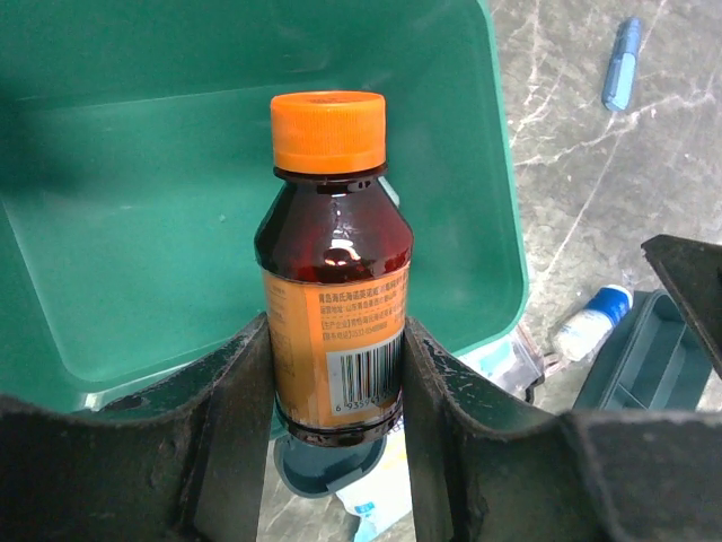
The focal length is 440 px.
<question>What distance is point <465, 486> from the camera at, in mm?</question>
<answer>63 mm or so.</answer>
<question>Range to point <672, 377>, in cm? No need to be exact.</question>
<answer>Point <672, 377> sits about 50 cm away.</answer>
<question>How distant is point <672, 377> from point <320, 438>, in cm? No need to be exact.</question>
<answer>Just about 53 cm.</answer>
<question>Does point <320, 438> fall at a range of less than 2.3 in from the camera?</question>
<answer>Nope</answer>
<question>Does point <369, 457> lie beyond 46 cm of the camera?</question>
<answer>Nope</answer>
